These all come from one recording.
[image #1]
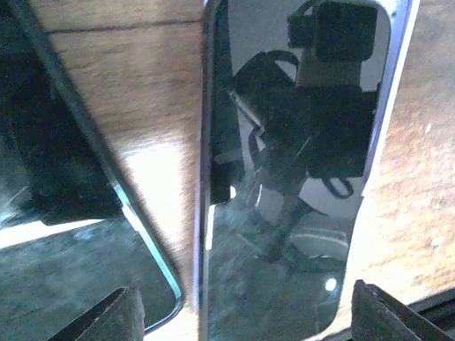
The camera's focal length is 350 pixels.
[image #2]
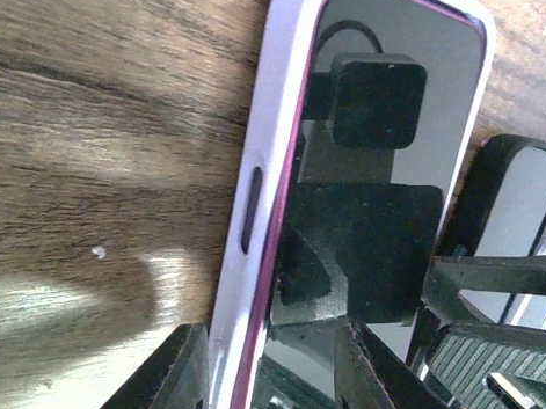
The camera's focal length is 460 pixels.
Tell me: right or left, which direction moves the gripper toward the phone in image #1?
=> Right
